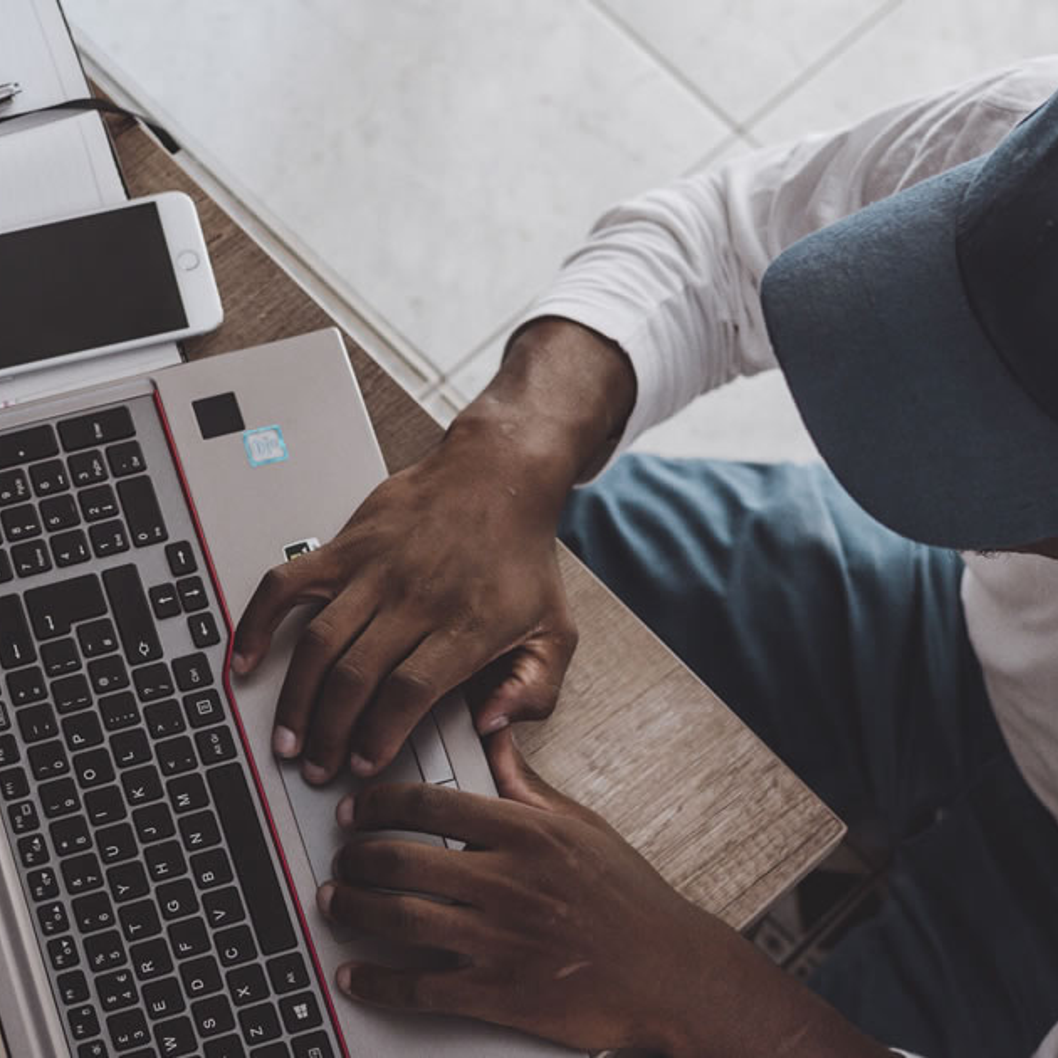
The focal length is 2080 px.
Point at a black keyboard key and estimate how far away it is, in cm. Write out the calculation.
Pixel: (251, 857)
Opposite edges: (220, 764), (281, 949)
Size in pixels = √((281 - 220)² + (949 - 764)²) = 195 px
Real size ≈ 8.4 cm
Depth = focal length · real size / size in pixels = 2080 · 8.4 / 195 = 89.6 cm
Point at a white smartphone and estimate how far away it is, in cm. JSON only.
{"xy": [49, 293], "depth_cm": 98.8}
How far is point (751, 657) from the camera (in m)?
1.182
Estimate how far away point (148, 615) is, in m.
0.929
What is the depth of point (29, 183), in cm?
101.3
